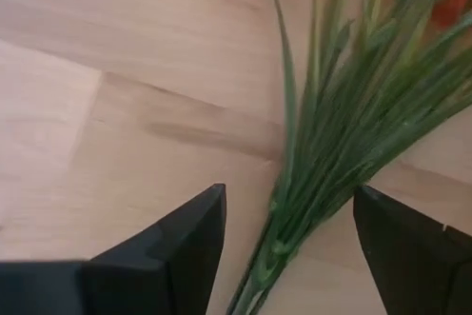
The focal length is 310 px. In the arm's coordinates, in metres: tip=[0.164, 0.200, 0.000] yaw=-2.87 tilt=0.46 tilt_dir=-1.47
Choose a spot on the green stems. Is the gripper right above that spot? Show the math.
Green stems: at (341, 134)
Going straight down, the gripper lands at: (290, 192)
Error right in the picture ≈ 0.019 m
Error up in the picture ≈ 0.022 m
Picture right, in the arm's axes = (cos(yaw), sin(yaw)) = (cos(-2.87), sin(-2.87)) = (-0.963, -0.268)
Picture up, in the arm's axes = (-sin(yaw), cos(yaw)) = (0.268, -0.963)
Move = error right × picture right + error up × picture up = 0.019 × (-0.963, -0.268) + 0.022 × (0.268, -0.963) = (-0.012, -0.026) m
New position = tip + move = (0.164, 0.200) + (-0.012, -0.026) = (0.152, 0.174) m
Length of the move = √((-0.012)² + (-0.026)²) = 0.029 m
Lined up (within 0.02 m)? 0.029 ≥ 0.02, so no
